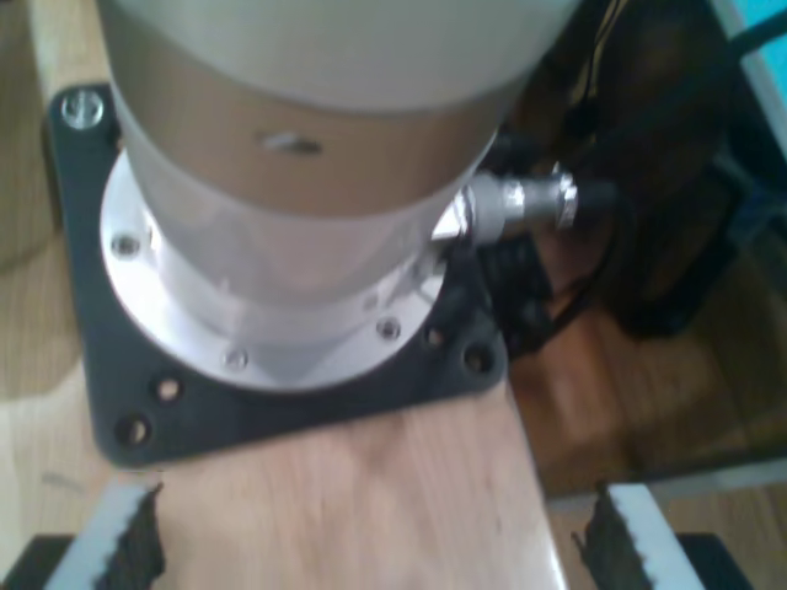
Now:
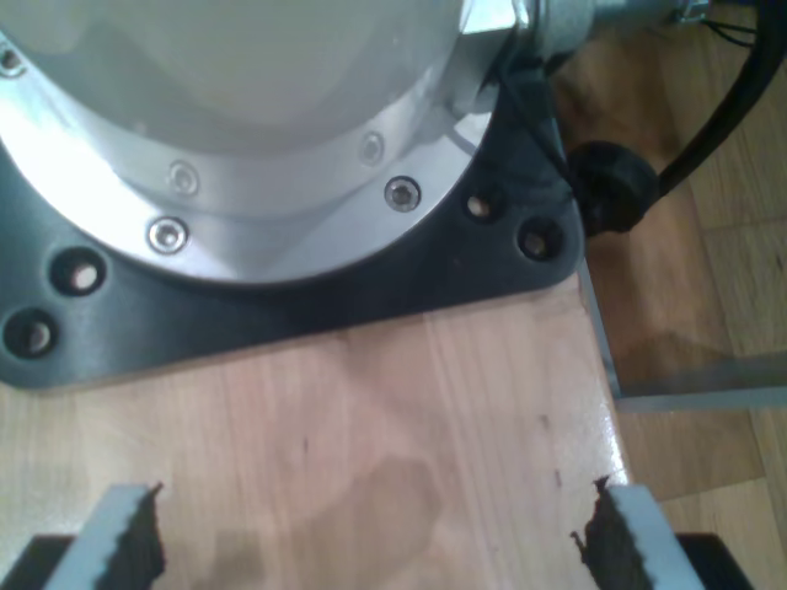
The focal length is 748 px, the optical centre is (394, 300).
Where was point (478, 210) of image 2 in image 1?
[436, 340]
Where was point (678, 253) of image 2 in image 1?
[587, 374]
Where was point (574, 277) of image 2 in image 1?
[502, 383]
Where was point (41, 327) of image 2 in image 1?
[138, 425]
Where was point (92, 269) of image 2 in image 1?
[181, 382]
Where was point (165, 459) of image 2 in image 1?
[224, 517]
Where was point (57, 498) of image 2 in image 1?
hidden
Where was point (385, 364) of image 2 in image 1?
[376, 445]
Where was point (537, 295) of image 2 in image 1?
[478, 396]
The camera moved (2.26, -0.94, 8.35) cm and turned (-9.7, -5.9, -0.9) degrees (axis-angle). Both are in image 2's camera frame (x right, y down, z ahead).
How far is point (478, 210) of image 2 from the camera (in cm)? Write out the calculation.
In image 1: (436, 340)
Lens distortion: small
With the camera's turn undone = (436, 340) rotated by (9.7, 5.9, 0.9) degrees = (515, 214)
Disparity in x = 515 - 478 = 37 px
Pixels from centre = 515 - 394 = 121 px
Depth = (focal length × move right - pixels from centre × move ahead) / disparity = (748 × 2.26 - 121 × 8.35) / 37 = (1690.48 - 1010.35) / 37 = 680.13 / 37 = 18.4 cm
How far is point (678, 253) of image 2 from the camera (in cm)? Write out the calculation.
In image 1: (587, 374)
Lens distortion: small
With the camera's turn undone = (587, 374) rotated by (9.7, 5.9, 0.9) degrees = (671, 251)
Disparity in x = 671 - 678 = -7 px, too small to triangulate
Depth by eye ≈ 107.0 cm
